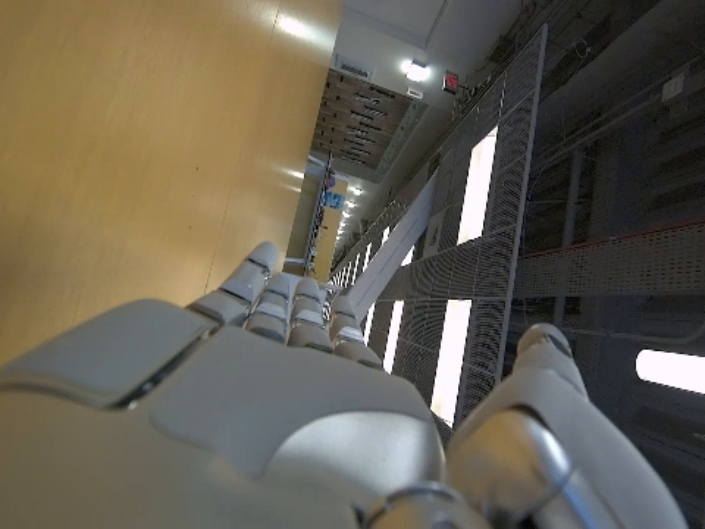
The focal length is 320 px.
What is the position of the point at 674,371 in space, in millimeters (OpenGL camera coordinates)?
(1358, -414, -1259)

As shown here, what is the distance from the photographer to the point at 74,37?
0.15 m

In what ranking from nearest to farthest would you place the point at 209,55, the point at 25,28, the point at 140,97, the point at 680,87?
the point at 25,28, the point at 140,97, the point at 209,55, the point at 680,87

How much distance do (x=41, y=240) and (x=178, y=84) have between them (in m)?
0.14

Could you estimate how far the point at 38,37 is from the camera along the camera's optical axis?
139 mm

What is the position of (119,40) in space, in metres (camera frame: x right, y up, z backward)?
(-0.120, 0.108, -0.183)

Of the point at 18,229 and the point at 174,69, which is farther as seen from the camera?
the point at 174,69

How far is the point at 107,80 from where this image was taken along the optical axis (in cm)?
18.0

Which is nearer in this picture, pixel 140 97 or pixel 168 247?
pixel 140 97

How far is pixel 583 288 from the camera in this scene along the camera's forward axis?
1997mm

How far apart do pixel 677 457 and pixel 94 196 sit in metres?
3.29

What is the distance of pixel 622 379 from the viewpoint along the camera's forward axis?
2326mm

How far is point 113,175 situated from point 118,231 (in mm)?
33

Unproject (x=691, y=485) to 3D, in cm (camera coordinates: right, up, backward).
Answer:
(224.9, -135.6, -196.2)

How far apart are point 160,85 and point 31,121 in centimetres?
10.1

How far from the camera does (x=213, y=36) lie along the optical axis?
0.940 ft

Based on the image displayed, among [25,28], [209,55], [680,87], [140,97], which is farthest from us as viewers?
[680,87]

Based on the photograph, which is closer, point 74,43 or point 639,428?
point 74,43

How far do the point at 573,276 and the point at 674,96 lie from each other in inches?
47.77

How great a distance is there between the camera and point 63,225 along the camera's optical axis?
172mm

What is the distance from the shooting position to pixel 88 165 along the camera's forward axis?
179 millimetres

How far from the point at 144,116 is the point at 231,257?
0.959ft

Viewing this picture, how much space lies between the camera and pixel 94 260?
0.659ft
